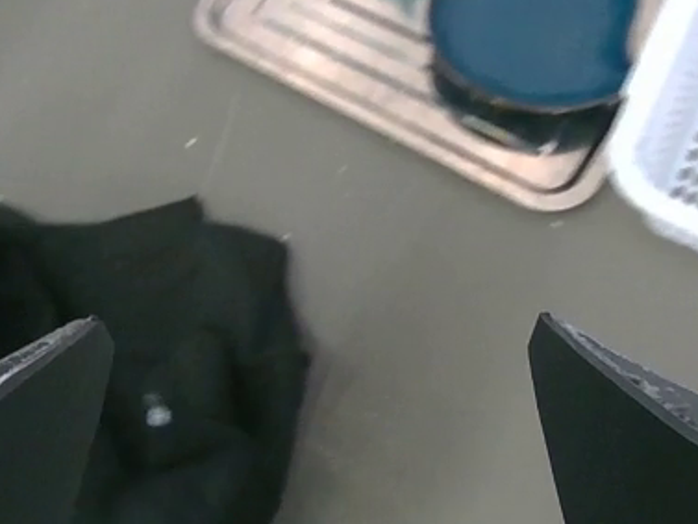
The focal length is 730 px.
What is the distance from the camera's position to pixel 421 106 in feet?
1.765

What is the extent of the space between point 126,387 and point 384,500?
0.182 metres

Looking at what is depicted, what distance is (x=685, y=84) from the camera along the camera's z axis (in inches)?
17.84

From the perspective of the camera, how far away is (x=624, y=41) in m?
0.499

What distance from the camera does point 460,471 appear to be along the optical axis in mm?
451

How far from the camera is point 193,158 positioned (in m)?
0.553

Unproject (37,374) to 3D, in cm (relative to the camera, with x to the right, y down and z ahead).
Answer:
(-4.8, 1.7, 11.2)

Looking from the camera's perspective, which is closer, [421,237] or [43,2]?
[421,237]

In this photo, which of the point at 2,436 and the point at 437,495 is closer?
the point at 2,436

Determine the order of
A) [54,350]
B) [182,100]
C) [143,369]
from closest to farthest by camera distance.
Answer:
[54,350], [143,369], [182,100]

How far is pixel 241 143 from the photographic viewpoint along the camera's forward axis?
0.551 meters

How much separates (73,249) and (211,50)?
194 millimetres

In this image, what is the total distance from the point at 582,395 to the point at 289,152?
17.33 inches

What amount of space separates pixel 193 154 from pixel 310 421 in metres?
0.223

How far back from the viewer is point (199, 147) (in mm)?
555

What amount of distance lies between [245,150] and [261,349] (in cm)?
15.7

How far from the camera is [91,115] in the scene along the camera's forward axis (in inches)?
22.81

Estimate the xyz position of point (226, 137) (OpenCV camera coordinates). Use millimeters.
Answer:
(-94, -96, 554)

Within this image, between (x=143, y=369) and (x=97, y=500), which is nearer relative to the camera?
(x=97, y=500)

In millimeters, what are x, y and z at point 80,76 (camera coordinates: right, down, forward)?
(-224, -155, 594)

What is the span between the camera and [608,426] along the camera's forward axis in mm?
112

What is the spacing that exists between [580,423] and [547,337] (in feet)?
0.076

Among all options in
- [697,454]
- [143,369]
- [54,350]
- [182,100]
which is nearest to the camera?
[697,454]
